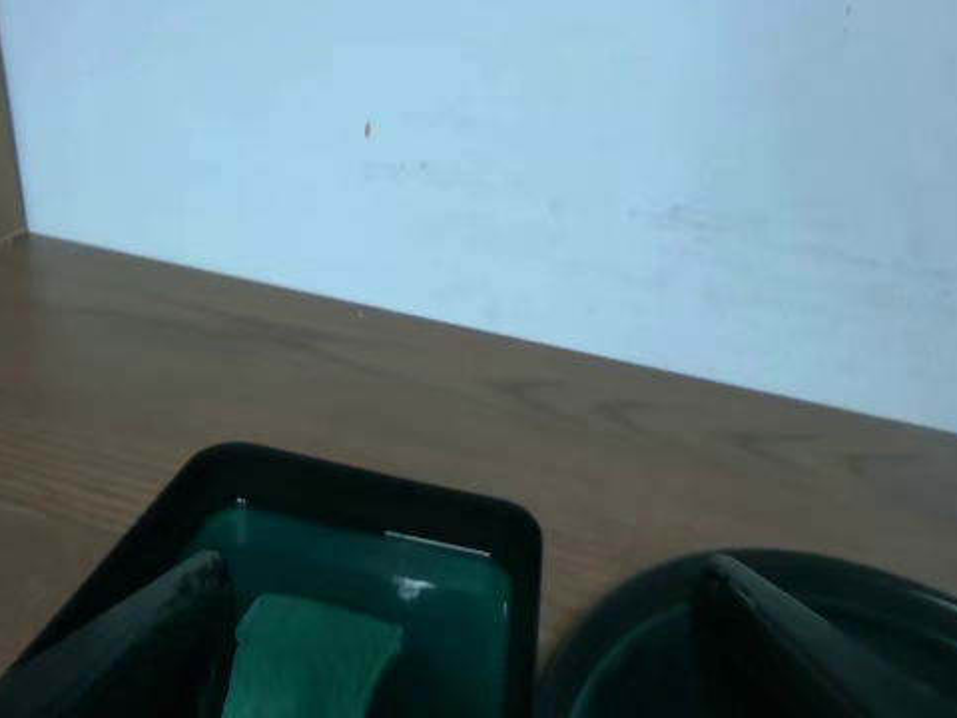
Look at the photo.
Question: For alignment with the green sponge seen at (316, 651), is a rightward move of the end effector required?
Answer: No.

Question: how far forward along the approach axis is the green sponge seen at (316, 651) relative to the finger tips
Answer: 11.6 cm.

